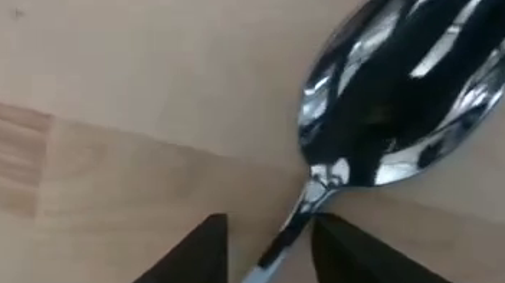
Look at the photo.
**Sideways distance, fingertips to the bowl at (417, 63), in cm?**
Right: 2.9cm

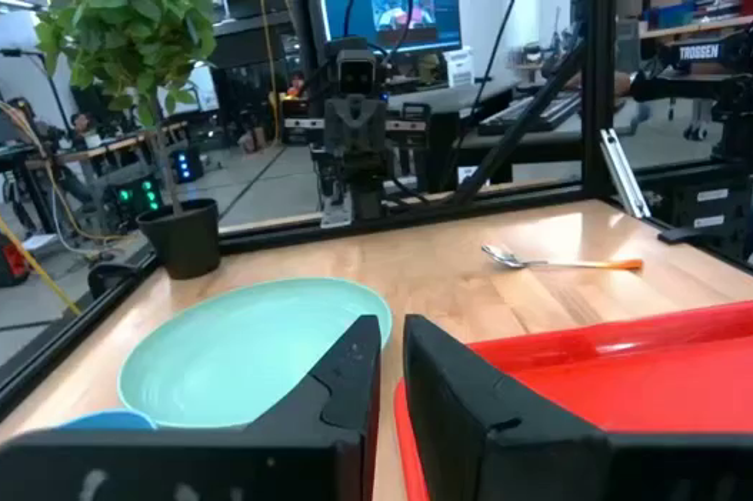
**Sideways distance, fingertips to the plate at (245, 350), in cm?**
Left: 11.6cm

